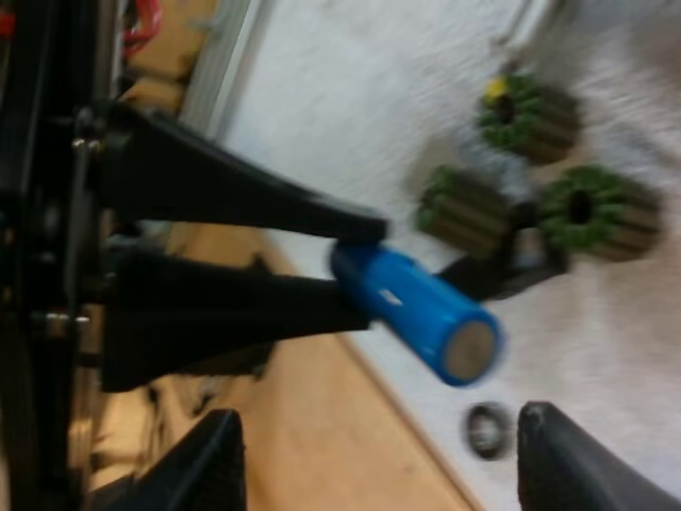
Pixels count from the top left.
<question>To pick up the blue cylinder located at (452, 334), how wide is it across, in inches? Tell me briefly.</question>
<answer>0.6 in wide.</answer>
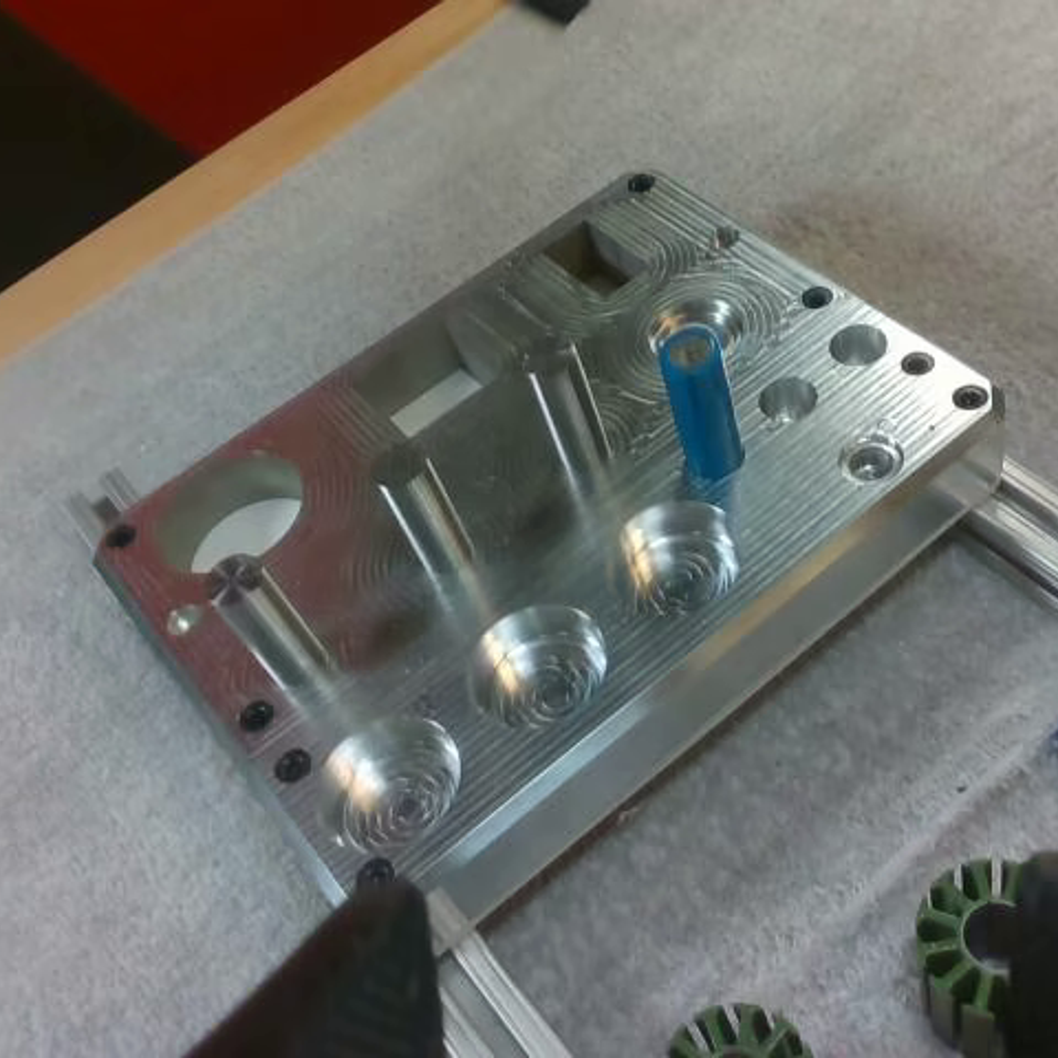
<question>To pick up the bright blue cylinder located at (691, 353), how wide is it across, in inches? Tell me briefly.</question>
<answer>0.7 in wide.</answer>
